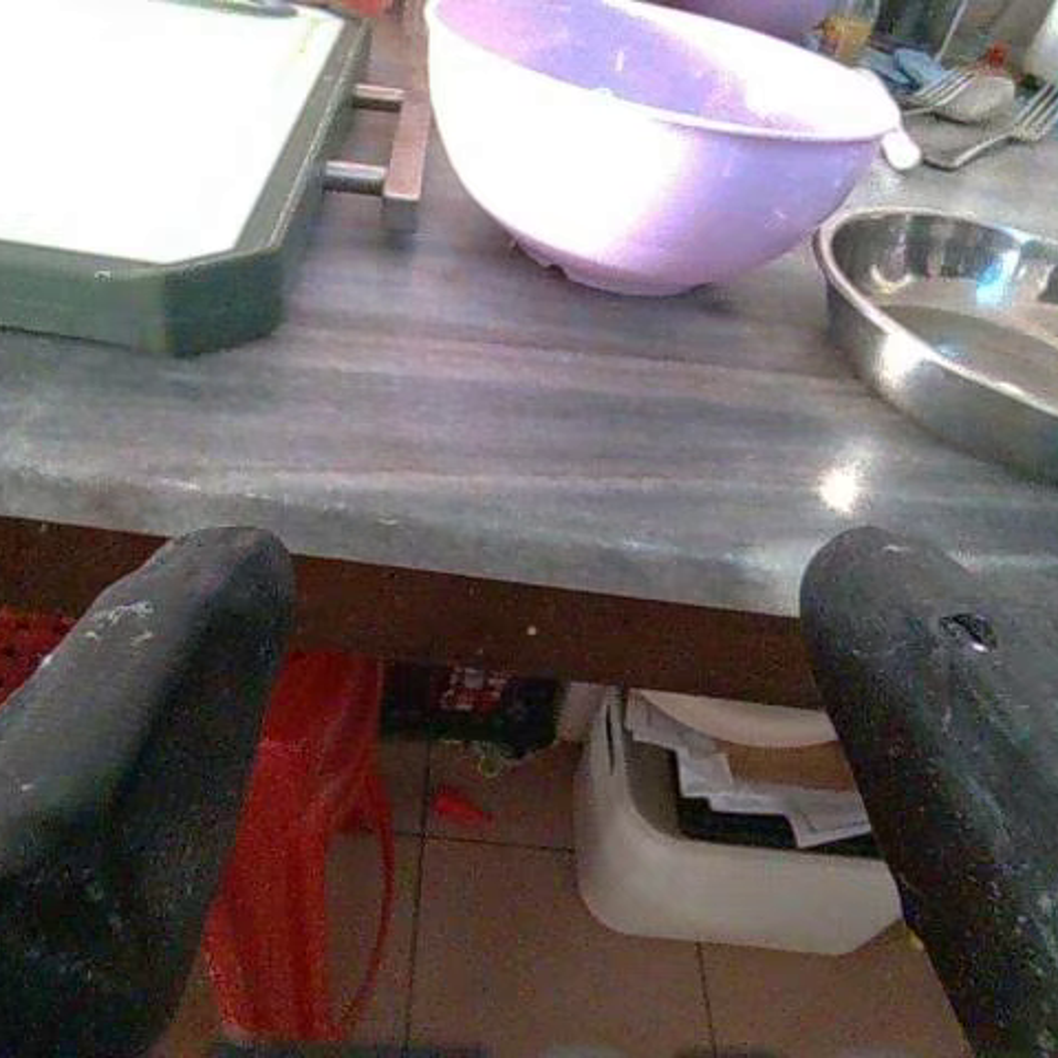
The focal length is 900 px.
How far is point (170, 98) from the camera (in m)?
0.29
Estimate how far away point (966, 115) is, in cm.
53.7
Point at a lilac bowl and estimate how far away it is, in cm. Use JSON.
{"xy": [655, 148], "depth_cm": 21.7}
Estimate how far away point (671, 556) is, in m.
0.20
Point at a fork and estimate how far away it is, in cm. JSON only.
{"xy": [1048, 104], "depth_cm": 59.5}
